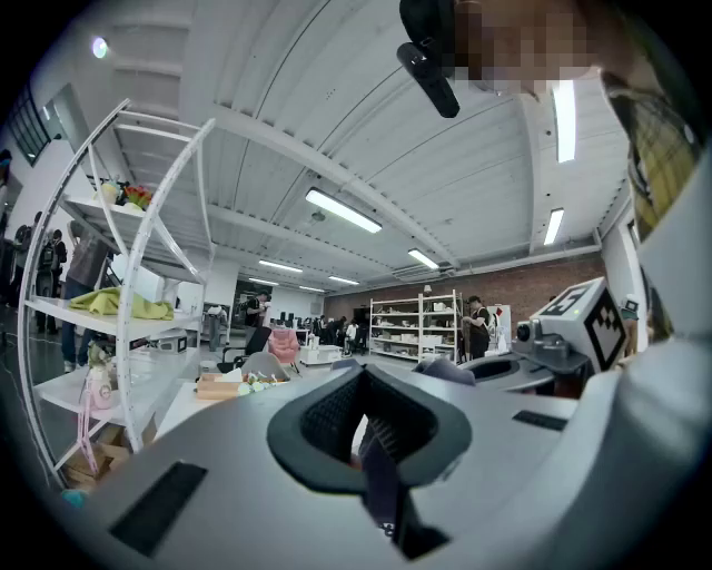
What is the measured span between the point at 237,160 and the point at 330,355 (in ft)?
14.17

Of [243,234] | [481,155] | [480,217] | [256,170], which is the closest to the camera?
[481,155]

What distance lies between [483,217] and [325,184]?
263.7cm

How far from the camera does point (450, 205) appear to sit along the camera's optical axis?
7.482 feet

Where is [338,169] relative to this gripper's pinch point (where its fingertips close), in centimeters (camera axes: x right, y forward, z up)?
(-25.5, 162.8, 140.7)

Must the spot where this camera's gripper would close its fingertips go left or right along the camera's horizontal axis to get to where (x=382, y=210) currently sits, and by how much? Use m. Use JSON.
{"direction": "right", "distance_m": 0.321}

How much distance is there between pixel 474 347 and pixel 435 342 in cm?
143.7

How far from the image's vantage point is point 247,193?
2.19 meters

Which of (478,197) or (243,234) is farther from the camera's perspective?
(243,234)

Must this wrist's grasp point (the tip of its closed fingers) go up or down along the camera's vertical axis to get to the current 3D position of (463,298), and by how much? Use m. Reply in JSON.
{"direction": "down", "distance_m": 0.340}

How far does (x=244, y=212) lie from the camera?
266.2cm

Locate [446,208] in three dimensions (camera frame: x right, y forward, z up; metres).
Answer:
(1.387, 2.372, 1.217)

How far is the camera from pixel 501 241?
2969mm

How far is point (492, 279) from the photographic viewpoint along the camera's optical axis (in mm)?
3814

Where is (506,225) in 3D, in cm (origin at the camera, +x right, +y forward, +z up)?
(274.6, 244.6, 111.1)

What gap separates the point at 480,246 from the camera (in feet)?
10.93

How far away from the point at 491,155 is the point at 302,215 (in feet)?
9.72

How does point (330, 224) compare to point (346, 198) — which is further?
point (330, 224)

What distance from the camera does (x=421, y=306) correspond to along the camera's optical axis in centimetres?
461.7

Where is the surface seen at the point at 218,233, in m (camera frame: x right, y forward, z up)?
(-3.529, 3.373, 1.292)

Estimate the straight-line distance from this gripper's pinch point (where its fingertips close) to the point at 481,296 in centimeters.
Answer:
498.6

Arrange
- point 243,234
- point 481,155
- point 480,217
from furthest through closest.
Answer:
point 243,234, point 480,217, point 481,155

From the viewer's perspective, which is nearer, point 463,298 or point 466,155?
point 466,155

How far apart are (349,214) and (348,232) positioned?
1172mm

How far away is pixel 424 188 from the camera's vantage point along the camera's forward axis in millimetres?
2047

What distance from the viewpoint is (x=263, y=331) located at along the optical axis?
6.745 feet

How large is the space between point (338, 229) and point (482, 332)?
3346 mm
